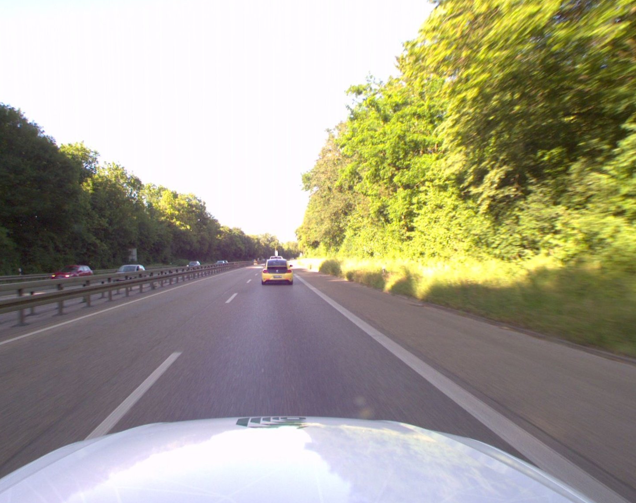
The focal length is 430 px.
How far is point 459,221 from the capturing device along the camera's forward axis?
20.3 meters

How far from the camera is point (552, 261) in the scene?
14275 millimetres

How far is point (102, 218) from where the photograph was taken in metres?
52.9

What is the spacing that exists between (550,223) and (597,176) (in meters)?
3.24

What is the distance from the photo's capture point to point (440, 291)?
13574 millimetres

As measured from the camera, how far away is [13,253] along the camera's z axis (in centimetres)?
3521

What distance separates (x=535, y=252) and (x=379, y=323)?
9133 mm

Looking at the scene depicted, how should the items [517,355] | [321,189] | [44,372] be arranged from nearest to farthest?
[44,372], [517,355], [321,189]

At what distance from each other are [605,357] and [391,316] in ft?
15.9

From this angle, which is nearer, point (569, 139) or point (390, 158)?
point (569, 139)

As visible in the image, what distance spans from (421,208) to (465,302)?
49.1 ft

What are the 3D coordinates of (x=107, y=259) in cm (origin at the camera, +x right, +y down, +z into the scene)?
(-2912, 106, 5522)

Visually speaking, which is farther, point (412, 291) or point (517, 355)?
point (412, 291)

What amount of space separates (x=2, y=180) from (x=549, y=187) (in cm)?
3551

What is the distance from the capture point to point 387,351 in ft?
22.9

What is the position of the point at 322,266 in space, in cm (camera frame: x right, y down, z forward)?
(15, 151, 4452)

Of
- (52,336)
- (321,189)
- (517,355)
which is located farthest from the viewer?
(321,189)

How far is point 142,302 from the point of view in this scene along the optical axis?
14406 millimetres

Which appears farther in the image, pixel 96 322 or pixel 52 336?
pixel 96 322

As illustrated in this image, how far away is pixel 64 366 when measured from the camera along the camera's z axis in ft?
18.8

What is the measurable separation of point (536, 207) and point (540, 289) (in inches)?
235

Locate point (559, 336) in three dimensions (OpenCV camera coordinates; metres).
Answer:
(4.24, 1.51, 8.25)

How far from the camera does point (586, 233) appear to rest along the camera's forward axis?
12.8 m
